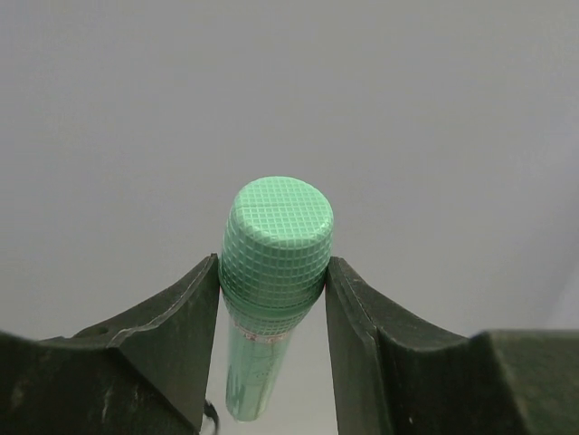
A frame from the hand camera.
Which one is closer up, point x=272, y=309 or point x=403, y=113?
Point x=272, y=309.
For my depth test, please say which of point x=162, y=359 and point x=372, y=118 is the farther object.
Point x=372, y=118.
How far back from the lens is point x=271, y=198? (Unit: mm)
125 mm.
